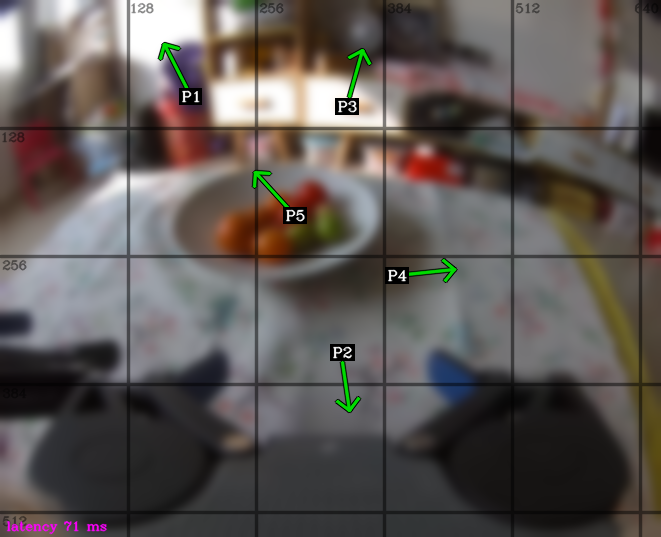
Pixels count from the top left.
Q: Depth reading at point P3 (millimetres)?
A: about 917 millimetres
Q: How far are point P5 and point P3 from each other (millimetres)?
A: about 946 millimetres
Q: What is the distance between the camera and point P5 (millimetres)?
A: about 364 millimetres
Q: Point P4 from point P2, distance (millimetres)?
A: about 173 millimetres
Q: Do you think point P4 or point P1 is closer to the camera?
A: point P4
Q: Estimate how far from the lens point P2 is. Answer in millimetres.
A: about 191 millimetres
